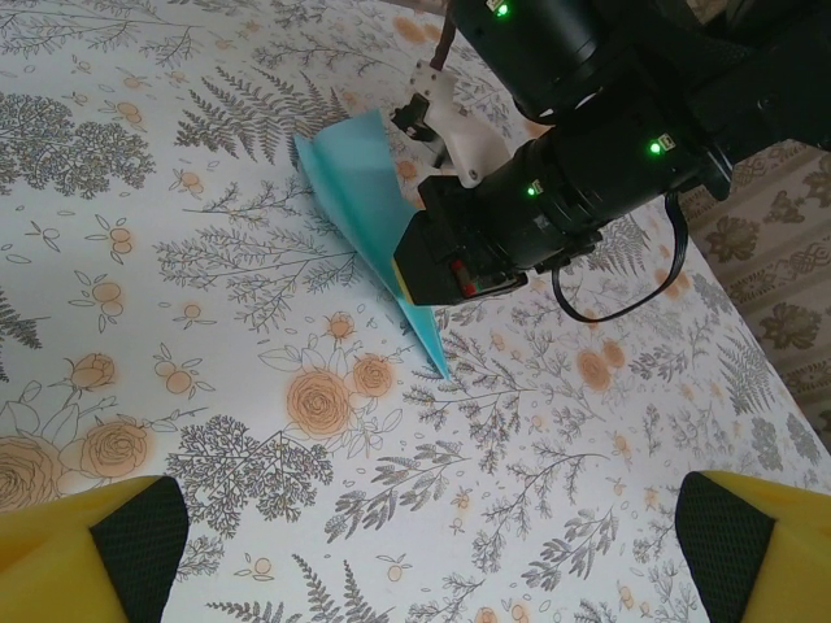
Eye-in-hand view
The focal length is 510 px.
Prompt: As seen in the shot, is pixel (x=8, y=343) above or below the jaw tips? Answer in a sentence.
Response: Pixel (x=8, y=343) appears above the jaw tips in the shot.

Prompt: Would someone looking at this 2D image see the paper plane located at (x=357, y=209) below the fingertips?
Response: No.

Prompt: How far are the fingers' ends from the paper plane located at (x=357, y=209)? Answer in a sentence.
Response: The paper plane located at (x=357, y=209) is located 295 millimeters from the end effector's fingertips.

